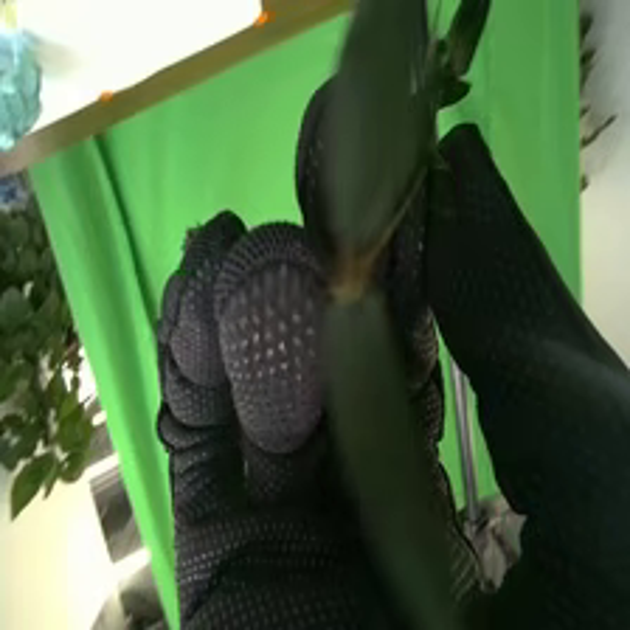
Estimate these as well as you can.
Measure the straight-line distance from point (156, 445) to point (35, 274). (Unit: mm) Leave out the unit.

1769

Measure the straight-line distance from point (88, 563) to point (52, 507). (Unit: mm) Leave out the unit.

502

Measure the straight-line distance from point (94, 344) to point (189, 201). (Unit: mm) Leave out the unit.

481

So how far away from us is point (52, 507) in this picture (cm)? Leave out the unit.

257.6

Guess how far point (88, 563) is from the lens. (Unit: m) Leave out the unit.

2.876

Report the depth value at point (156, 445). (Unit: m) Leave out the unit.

1.287

